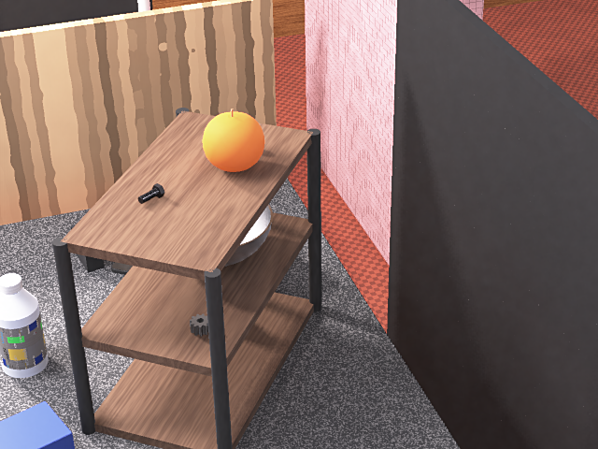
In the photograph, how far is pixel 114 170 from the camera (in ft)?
6.816

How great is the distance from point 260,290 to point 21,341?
34.3 cm

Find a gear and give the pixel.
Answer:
(199, 325)

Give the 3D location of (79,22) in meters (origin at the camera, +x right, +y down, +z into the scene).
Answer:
(-0.356, -0.328, 1.926)

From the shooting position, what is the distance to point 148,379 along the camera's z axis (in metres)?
1.625

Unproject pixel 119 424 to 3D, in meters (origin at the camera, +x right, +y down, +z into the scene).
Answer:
(-0.236, 0.261, 1.551)

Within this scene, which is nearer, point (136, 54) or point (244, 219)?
point (244, 219)

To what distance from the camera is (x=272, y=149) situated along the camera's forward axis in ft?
5.157

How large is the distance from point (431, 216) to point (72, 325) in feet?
2.607

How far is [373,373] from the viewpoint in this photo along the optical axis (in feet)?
5.405

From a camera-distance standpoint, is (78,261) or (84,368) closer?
(84,368)

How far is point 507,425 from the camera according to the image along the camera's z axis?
1904 millimetres

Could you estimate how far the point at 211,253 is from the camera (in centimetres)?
137.1

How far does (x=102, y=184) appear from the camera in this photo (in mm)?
2085

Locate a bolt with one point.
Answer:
(152, 194)

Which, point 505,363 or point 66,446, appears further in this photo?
point 505,363

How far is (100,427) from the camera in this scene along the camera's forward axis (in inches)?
61.09

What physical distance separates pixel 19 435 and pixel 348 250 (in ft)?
5.268

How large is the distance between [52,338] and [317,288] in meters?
0.393
